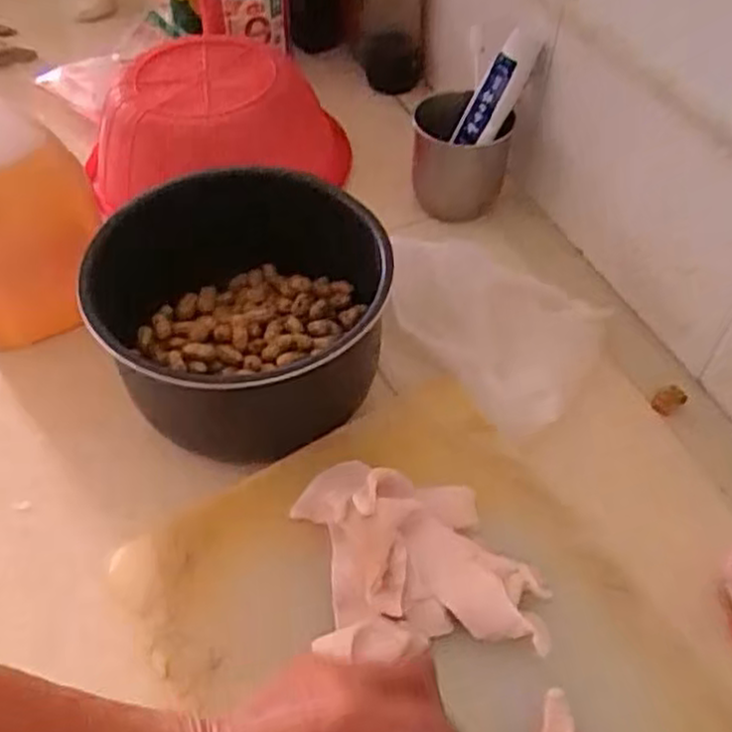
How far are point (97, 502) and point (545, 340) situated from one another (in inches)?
15.87

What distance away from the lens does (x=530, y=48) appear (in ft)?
2.440

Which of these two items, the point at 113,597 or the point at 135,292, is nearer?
the point at 113,597

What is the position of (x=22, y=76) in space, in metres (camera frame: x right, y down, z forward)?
(-0.449, -0.378, 0.981)

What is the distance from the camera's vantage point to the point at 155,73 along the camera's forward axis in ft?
2.645

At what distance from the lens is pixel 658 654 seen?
1.644ft

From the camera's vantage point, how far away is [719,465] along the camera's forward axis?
0.629 m

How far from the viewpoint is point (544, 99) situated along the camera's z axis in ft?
2.560

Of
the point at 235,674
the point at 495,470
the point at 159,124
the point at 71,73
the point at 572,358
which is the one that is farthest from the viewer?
the point at 71,73

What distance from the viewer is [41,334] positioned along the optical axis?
0.664 meters

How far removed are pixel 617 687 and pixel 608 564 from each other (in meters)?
0.088

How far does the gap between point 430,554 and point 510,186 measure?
501 millimetres

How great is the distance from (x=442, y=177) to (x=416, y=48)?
279mm

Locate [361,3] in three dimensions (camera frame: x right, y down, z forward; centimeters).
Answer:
(-0.6, -46.2, 95.7)

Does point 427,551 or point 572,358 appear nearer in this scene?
point 427,551

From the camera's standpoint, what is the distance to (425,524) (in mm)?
507

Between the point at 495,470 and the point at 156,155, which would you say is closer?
the point at 495,470

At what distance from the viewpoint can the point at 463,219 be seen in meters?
0.831

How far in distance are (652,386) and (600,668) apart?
277mm

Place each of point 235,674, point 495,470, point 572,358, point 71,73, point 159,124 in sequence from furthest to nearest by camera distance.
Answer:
point 71,73 → point 159,124 → point 572,358 → point 495,470 → point 235,674

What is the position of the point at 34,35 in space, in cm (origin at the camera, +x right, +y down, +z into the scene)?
(-51.3, -51.1, 116.0)

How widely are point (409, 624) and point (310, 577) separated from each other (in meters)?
0.077

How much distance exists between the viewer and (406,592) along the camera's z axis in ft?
1.623
